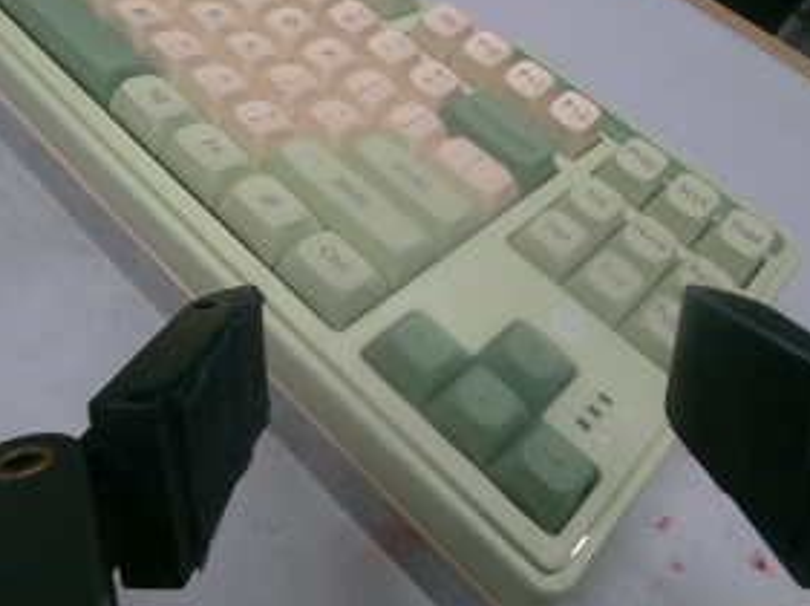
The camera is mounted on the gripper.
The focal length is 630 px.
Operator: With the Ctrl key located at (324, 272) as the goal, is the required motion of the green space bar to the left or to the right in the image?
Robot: Right.
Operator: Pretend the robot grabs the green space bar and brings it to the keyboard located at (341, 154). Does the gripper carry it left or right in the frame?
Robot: Right.
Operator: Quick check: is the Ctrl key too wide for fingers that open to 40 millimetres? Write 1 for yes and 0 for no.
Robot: 0
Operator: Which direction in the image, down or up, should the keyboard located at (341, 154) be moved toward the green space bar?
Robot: Up.
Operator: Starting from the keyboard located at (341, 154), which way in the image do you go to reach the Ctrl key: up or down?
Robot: Down.
